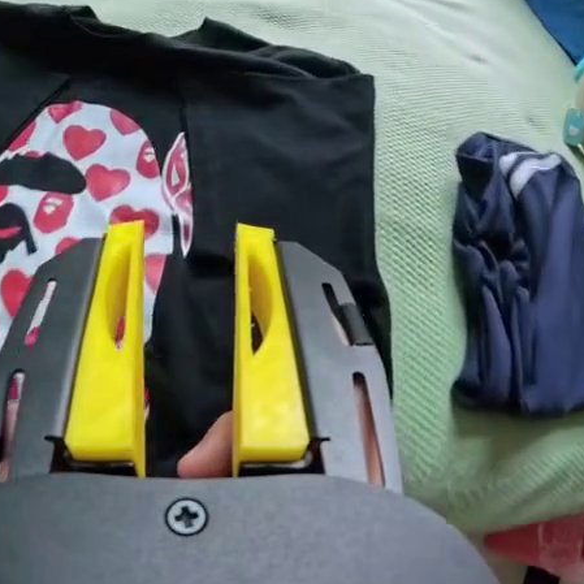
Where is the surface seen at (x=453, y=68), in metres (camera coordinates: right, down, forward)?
(0.296, -0.361, 0.528)

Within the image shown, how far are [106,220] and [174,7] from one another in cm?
36.3

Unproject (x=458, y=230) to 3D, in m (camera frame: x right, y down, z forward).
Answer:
(0.179, -0.059, 0.370)

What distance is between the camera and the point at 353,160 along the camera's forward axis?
362 millimetres

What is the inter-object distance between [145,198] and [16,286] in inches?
5.54

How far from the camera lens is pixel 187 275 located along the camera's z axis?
0.943ft

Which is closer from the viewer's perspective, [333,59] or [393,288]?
[393,288]

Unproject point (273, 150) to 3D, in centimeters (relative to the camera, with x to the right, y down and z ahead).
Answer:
(-1.5, -14.1, 34.5)

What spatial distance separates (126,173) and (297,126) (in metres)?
0.187

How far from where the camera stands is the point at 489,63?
0.599 meters

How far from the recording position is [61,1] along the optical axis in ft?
1.127

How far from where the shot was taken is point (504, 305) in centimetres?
34.0

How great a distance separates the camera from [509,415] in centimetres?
33.7

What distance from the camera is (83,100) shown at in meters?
0.310

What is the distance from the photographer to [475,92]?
0.514 meters

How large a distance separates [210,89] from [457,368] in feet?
1.255

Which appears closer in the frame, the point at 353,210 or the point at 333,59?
the point at 353,210

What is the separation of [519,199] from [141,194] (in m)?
0.396

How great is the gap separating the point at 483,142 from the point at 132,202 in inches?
16.19

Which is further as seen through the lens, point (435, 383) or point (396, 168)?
point (396, 168)

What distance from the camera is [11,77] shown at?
0.288 meters
